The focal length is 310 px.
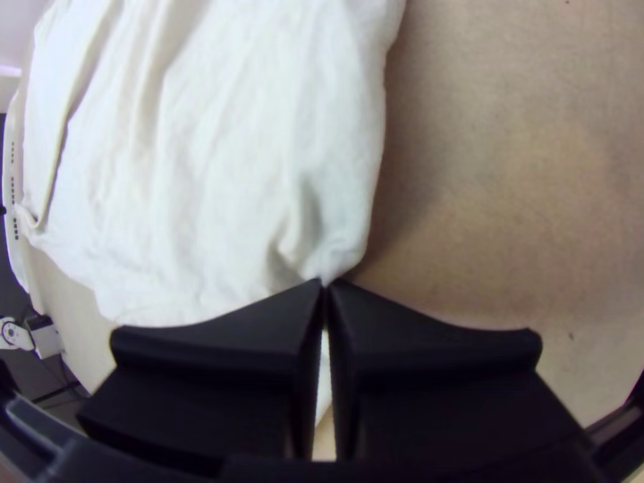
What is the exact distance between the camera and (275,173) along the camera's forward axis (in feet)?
0.38

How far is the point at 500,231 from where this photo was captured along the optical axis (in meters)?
0.09

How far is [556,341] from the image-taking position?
8.4 cm

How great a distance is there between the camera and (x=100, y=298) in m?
0.20

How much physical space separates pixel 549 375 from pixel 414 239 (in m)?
0.08

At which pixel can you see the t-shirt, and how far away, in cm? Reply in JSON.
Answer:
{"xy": [228, 151], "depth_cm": 12.3}

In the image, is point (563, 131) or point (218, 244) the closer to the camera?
point (563, 131)

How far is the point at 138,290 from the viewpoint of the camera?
0.17m

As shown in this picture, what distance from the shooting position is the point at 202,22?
4.57 inches

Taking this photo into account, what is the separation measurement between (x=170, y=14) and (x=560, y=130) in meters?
0.20

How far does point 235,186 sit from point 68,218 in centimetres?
24.0

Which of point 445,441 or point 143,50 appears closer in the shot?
point 445,441

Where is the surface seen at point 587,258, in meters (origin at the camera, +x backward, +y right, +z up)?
(-0.075, 0.089, -0.009)

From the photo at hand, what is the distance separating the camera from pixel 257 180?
0.12 metres

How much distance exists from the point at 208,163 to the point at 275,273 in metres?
0.06

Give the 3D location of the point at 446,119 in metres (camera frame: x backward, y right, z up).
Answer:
(-0.087, 0.040, 0.038)

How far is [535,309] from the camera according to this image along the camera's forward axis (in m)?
0.09

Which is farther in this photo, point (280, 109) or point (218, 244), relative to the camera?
point (218, 244)
